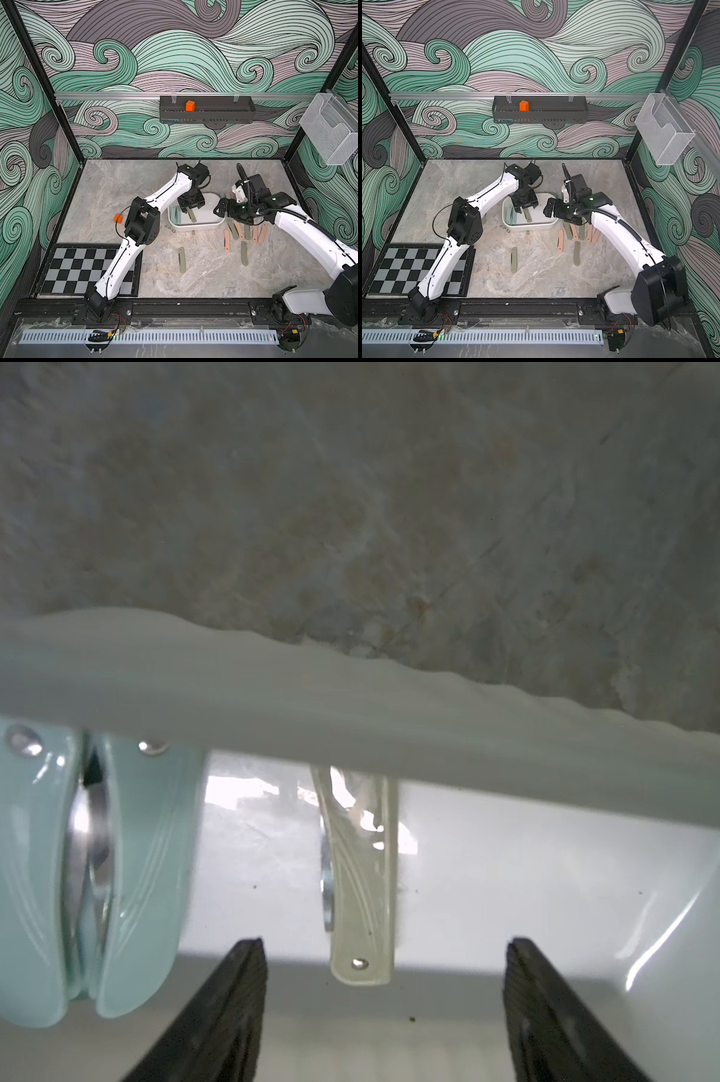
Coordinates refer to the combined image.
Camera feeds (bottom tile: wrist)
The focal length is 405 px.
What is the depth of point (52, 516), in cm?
8.6
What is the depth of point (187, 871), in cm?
11.6
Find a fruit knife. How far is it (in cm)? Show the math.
Pixel: (365, 880)
Edges: (322, 876), (398, 875)
Size in pixels = √((398 − 322)² + (876 − 875)²) = 76 px
True size ≈ 2.4 cm
Distance = focal length × true size / size in pixels = 405 × 2.4 / 76 = 12.8 cm
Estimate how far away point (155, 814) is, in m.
0.10
